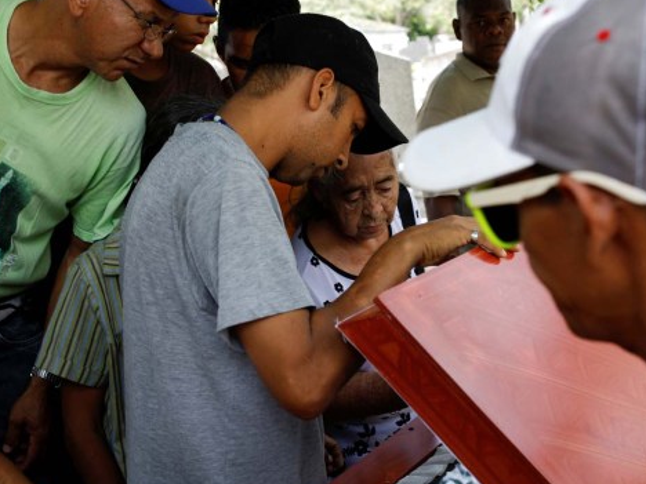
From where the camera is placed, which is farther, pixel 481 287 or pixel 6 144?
pixel 6 144

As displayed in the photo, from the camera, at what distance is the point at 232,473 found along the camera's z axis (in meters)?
1.88

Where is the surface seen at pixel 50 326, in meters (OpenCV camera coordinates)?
(-0.67, 0.21, 2.50)

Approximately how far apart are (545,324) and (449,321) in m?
0.23

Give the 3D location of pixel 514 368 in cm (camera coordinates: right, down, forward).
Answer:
(30, 20, 164)

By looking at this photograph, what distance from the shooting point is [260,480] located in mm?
1891

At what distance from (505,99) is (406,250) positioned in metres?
0.85

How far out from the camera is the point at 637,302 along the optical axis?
3.42 feet

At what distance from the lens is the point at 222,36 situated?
3632 mm

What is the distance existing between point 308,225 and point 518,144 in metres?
1.87

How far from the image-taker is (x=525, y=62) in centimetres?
102

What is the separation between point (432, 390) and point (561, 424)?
0.72 ft

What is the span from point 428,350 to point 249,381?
0.46 metres

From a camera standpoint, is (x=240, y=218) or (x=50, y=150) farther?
(x=50, y=150)

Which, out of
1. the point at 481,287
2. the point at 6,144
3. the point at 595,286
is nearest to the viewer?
the point at 595,286

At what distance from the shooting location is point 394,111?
9.49m

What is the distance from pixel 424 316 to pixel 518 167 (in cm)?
61

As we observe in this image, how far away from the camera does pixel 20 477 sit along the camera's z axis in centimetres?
190

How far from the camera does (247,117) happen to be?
202 cm

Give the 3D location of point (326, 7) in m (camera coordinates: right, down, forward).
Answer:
(0.10, -6.97, 30.41)

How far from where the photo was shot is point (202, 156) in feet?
6.04

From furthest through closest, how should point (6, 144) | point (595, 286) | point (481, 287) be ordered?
point (6, 144), point (481, 287), point (595, 286)

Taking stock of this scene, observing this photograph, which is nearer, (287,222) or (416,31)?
(287,222)
